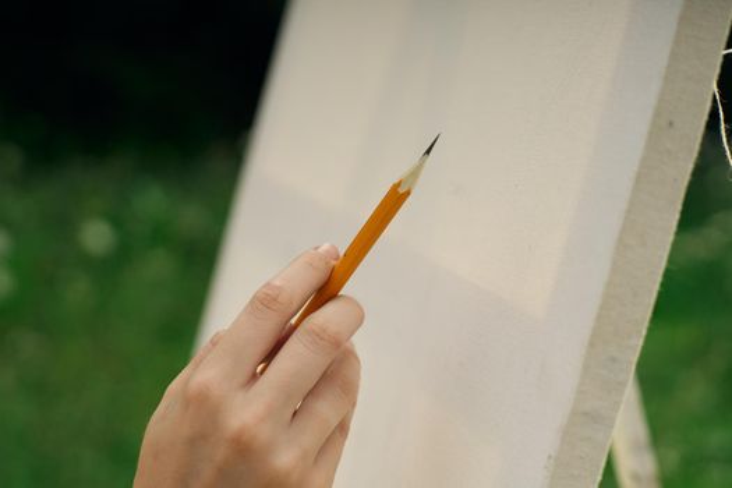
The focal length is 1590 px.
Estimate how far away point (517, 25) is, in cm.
61.3
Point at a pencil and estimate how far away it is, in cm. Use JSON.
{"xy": [359, 246], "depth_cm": 57.4}
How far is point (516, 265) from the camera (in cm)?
57.1
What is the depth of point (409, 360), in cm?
65.8
